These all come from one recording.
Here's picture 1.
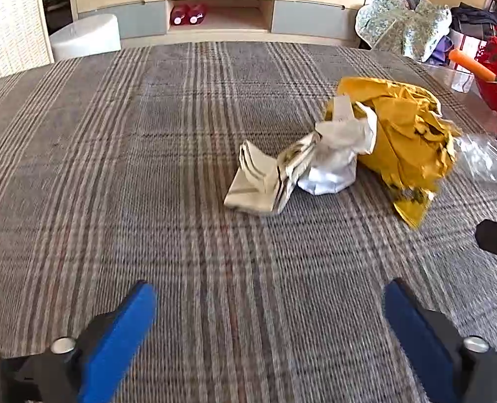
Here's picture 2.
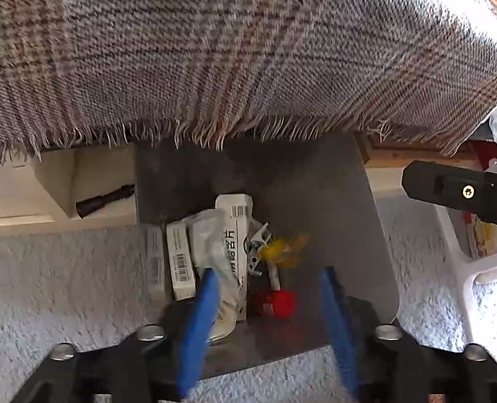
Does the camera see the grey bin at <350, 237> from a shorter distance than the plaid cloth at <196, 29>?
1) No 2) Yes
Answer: 1
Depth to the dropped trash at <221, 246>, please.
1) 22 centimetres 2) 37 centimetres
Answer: 2
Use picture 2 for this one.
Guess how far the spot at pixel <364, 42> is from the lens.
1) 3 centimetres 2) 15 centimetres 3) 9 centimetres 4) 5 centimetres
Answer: 2
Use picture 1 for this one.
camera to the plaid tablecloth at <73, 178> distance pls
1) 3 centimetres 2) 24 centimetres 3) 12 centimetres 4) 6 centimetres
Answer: 2
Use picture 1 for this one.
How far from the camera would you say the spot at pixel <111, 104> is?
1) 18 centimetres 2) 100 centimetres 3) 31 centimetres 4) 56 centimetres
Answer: 3
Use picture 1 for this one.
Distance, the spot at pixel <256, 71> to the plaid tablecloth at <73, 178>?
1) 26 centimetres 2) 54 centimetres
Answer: 1
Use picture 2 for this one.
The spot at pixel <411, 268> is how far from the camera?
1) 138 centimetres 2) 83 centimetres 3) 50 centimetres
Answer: 3
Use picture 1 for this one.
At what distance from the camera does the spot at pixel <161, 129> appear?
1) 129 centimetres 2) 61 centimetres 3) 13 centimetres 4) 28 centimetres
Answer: 4
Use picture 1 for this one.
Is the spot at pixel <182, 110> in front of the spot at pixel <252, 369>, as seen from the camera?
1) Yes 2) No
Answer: 2
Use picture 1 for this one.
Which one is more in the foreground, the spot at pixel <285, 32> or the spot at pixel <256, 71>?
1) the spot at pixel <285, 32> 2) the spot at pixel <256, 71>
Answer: 2
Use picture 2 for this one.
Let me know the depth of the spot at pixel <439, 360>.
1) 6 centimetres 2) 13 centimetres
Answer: 1
